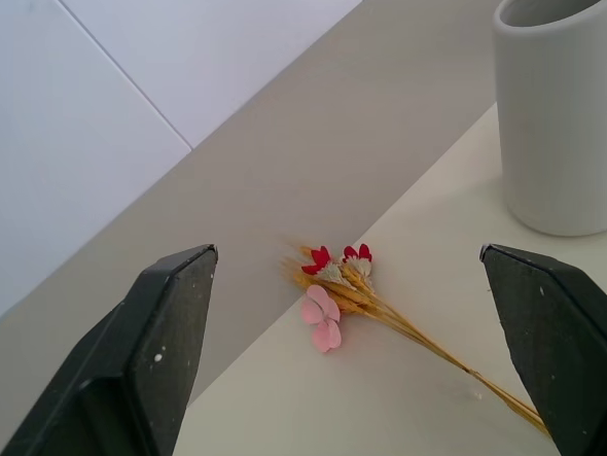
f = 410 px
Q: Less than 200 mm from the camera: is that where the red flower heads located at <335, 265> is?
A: no
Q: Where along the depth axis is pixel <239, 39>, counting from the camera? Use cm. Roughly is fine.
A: 62
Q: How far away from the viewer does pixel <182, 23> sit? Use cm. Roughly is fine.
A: 57
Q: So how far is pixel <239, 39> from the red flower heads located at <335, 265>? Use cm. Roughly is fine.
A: 45
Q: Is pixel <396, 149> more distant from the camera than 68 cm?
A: no
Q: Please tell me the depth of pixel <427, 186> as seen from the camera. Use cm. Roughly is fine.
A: 36
